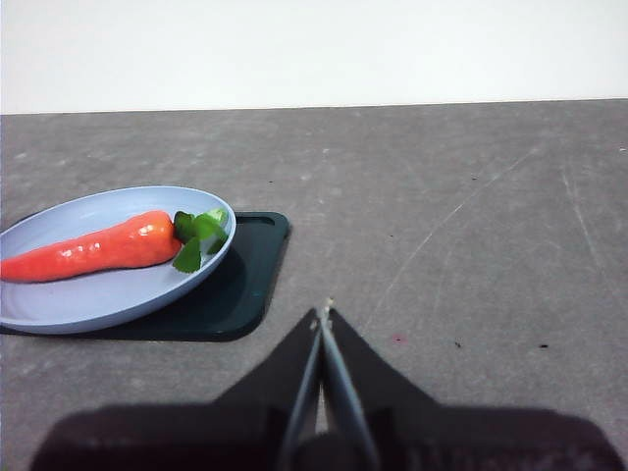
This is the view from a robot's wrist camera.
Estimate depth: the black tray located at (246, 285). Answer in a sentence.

The z-distance from the camera to the black tray located at (246, 285) is 337 millimeters.

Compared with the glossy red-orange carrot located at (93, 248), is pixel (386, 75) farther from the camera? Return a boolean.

true

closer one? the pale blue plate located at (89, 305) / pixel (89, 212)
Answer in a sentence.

Of the two, the pale blue plate located at (89, 305) and pixel (89, 212), the one nearest the camera is the pale blue plate located at (89, 305).

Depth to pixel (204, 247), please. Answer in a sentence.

The distance from the camera to pixel (204, 247) is 334 millimeters.

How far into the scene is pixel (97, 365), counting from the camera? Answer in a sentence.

The distance from the camera to pixel (97, 365) is 285 millimeters.

